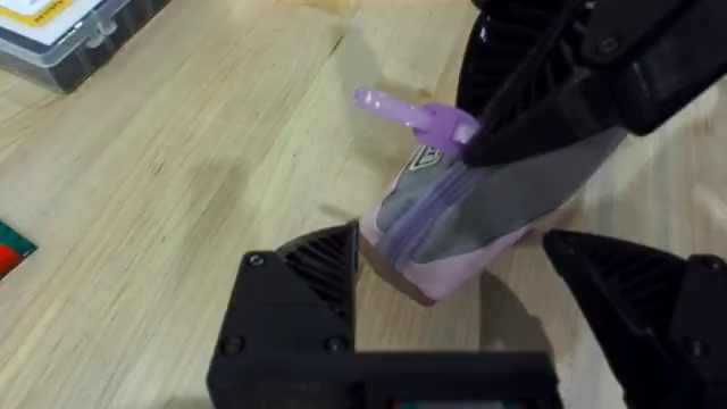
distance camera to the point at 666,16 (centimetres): 11
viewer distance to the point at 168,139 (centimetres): 28
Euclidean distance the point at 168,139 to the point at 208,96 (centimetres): 5
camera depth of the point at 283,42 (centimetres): 34
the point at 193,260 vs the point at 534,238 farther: point at 534,238
